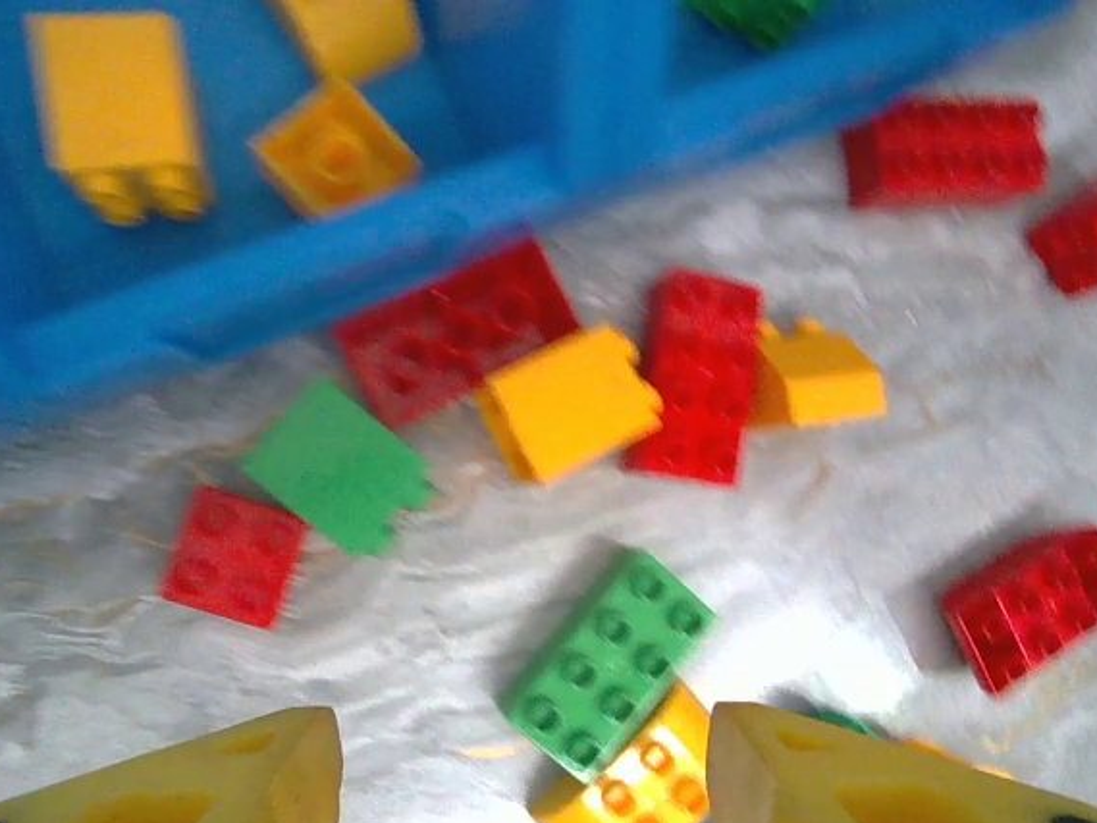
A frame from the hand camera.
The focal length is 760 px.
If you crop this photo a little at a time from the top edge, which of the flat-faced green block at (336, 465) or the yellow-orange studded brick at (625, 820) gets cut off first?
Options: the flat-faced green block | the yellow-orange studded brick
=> the flat-faced green block
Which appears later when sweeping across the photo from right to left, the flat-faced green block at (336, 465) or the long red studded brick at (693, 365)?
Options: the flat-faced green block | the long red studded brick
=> the flat-faced green block
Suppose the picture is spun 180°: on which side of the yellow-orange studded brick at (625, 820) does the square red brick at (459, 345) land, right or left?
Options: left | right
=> right
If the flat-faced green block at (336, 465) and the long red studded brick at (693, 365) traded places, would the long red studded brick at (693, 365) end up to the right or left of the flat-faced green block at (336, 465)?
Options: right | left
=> left
